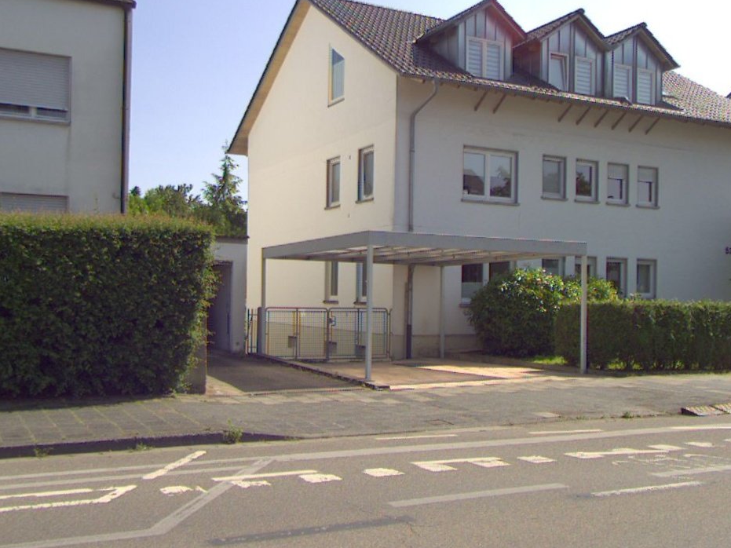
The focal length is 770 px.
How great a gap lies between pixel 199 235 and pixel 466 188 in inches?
472

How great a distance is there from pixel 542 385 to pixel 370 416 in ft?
14.4

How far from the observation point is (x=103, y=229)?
10134 mm

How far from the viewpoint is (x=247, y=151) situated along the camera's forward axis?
29.1m

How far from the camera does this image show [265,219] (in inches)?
1084

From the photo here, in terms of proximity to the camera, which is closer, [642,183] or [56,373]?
[56,373]

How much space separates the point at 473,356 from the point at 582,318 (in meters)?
2.63

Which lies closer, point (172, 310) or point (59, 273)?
point (59, 273)

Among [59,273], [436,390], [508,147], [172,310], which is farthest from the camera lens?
[508,147]

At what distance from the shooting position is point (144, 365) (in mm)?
10865

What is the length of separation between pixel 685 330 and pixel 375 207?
26.2 feet

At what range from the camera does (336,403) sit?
10348 millimetres

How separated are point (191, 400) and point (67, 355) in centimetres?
208

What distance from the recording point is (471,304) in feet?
65.6

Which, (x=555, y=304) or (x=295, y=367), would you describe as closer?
(x=295, y=367)

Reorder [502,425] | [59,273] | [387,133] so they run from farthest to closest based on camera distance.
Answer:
1. [387,133]
2. [59,273]
3. [502,425]

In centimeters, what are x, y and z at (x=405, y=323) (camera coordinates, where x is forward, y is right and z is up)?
(2034, 100, -125)

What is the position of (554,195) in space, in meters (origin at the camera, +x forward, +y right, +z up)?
(23.00, 5.40, 2.18)

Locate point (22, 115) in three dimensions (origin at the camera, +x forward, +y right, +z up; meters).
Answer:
(15.69, -7.21, 3.19)

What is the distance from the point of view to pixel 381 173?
67.6 ft

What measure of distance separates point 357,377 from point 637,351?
6754 millimetres

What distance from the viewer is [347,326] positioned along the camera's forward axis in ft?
72.4

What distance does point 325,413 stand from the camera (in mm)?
9530
